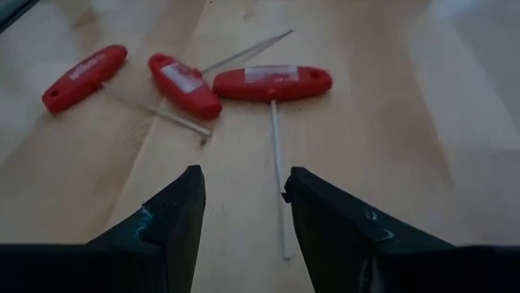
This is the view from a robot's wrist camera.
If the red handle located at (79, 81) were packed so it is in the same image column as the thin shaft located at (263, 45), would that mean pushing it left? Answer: no
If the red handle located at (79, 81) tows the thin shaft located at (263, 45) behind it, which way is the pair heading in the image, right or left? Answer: left
